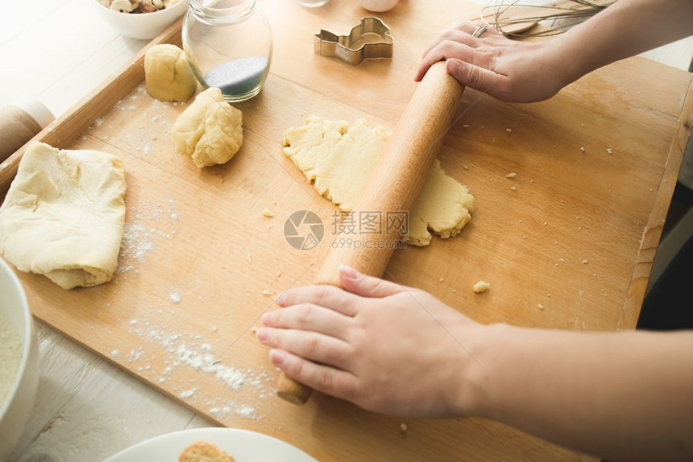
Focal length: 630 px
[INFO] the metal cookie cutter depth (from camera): 74cm
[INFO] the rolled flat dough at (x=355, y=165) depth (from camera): 62cm
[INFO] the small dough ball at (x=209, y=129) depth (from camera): 61cm
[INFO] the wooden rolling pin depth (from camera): 56cm
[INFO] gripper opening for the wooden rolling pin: 4cm
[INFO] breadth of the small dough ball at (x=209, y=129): 8cm
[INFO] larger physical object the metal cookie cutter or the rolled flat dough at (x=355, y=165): The rolled flat dough
